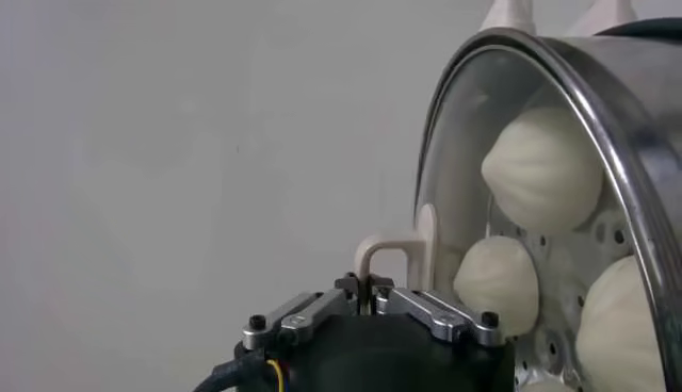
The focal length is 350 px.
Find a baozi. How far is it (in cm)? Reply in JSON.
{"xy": [540, 169], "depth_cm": 19.1}
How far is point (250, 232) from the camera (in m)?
0.530
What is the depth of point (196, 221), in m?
0.531
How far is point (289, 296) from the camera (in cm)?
53.1
